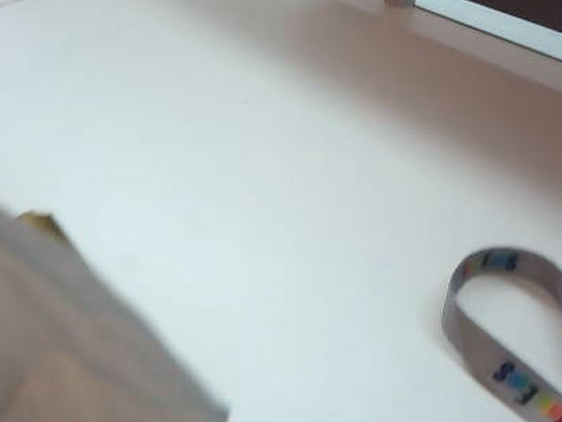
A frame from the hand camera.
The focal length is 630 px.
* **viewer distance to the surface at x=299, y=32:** 45 cm
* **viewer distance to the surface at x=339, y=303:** 26 cm
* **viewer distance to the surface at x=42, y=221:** 20 cm
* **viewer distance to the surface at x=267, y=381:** 23 cm
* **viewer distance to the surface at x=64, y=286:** 12 cm
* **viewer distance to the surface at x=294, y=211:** 30 cm
